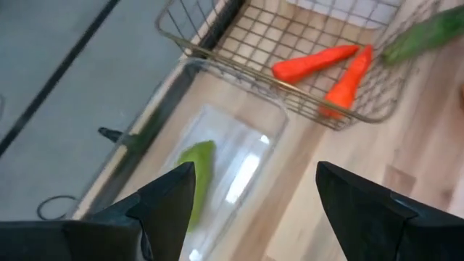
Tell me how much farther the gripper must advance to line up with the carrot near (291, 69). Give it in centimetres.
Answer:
26
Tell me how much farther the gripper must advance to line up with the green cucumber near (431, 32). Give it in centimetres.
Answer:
27
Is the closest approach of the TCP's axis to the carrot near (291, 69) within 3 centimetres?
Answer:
No
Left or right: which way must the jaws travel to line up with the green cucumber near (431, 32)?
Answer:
right
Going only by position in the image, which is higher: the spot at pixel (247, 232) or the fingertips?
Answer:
The fingertips
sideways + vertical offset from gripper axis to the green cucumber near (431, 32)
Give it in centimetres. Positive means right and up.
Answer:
(27, 8)
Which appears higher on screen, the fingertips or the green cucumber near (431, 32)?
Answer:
The green cucumber near (431, 32)
